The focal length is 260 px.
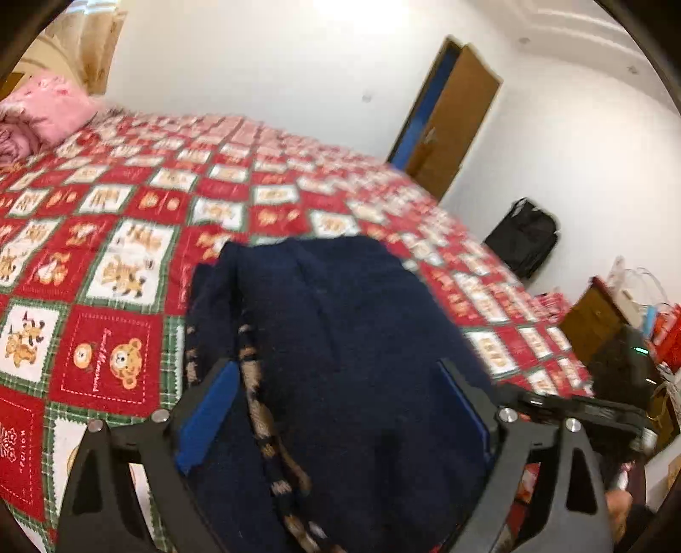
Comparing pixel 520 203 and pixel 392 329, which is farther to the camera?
pixel 520 203

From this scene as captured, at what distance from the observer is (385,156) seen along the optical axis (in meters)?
2.241

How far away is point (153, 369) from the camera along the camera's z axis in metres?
0.154

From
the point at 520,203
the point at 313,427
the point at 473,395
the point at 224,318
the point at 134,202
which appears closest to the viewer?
the point at 473,395

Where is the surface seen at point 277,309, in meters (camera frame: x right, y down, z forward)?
(-0.035, 0.012, 0.163)

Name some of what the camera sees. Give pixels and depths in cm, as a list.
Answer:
- navy knit garment [341, 340]: 16.1 cm

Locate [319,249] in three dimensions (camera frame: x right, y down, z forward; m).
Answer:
(-0.013, -0.037, 0.232)

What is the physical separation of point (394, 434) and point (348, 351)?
58mm

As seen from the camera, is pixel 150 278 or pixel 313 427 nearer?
pixel 313 427

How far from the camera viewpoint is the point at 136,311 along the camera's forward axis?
7.08 inches

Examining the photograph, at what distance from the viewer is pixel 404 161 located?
225.8 centimetres

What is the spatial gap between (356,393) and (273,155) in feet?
2.417

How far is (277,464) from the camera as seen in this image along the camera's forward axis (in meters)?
0.109

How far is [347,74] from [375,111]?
0.434 m

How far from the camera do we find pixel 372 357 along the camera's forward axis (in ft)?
0.524

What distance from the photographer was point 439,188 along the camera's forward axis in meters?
2.327

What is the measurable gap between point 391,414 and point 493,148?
2.980 metres

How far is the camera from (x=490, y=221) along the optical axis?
2175 millimetres
